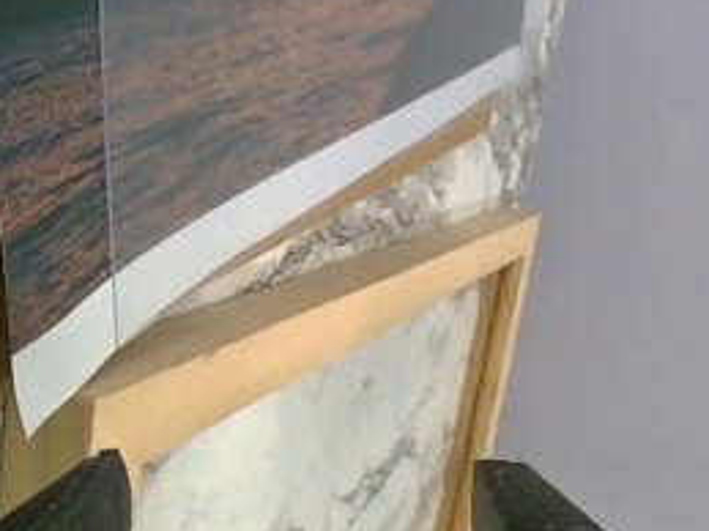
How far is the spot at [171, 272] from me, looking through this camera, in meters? About 0.245 m
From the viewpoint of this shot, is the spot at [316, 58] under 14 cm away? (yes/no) No
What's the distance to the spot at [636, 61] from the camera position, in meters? About 0.654 m
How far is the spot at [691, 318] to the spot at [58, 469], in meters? About 0.526 m
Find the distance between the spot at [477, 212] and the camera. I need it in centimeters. About 55.4 cm
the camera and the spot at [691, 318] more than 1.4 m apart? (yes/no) No
